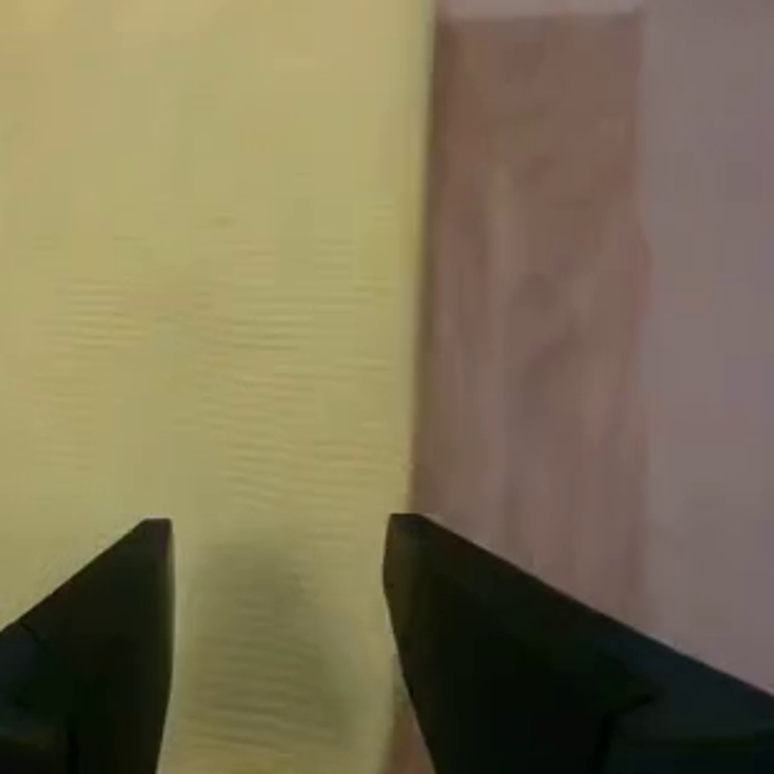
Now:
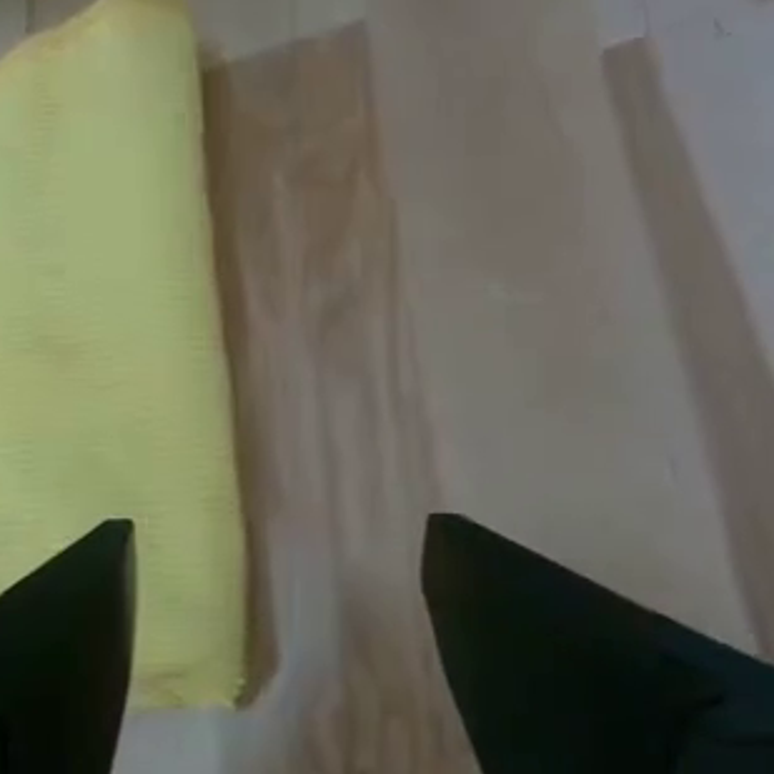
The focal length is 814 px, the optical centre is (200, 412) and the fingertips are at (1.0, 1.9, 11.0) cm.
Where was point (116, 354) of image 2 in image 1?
[275, 344]
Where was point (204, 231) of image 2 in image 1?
[413, 218]
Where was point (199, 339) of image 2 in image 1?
[386, 351]
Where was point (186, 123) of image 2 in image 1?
[414, 80]
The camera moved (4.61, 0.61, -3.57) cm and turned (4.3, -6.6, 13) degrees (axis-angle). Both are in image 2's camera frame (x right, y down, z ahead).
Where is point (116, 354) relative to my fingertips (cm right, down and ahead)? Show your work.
Same point in image 1: (275, 344)
Lens distortion: small
Corrected for the turn = (275, 344) rotated by (-4.3, 6.6, -13) degrees = (359, 378)
Shift in x = 359 - 116 = 243 px
Pixels from centre = 359 - 200 = 159 px
Depth = (focal length · move right - pixels from centre · move ahead) / shift = (814 · 4.61 - 159 · (-3.57)) / 243 = (3752.54 - (-567.63)) / 243 = 4320.17 / 243 = 17.8 cm
Right of the camera = (x - centre x) · depth / focal length = (116 - 200) · 17.8 / 814 = -1.8 cm
Down from the camera = (y - centre y) · depth / focal length = (354 - 412) · 17.8 / 814 = -1.3 cm
From the fingertips = (right, down, depth) - fingertips = (-1.8, -1.3, 17.8) - (1.0, 1.9, 11.0) = (-2.8, -3.2, 6.8) cm
If I closed now, would that point be between the fingertips? no
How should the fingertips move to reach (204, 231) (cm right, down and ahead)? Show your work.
Same point in image 1: (413, 218)
Lens distortion: small
Corrected for the turn = (413, 218) rotated by (-4.3, 6.6, -13) degrees = (467, 222)
Shift in x = 467 - 204 = 263 px
Pixels from centre = 467 - 200 = 267 px
Depth = (focal length · move right - pixels from centre · move ahead) / shift = (814 · 4.61 - 267 · (-3.57)) / 263 = (3752.54 - (-953.19)) / 263 = 4705.73 / 263 = 17.9 cm
Right of the camera = (x - centre x) · depth / focal length = (204 - 200) · 17.9 / 814 = 0.1 cm
Down from the camera = (y - centre y) · depth / focal length = (231 - 412) · 17.9 / 814 = -4.0 cm
From the fingertips = (right, down, depth) - fingertips = (0.1, -4.0, 17.9) - (1.0, 1.9, 11.0) = (-0.9, -5.9, 6.9) cm
If I closed now, would that point be between the fingertips? no
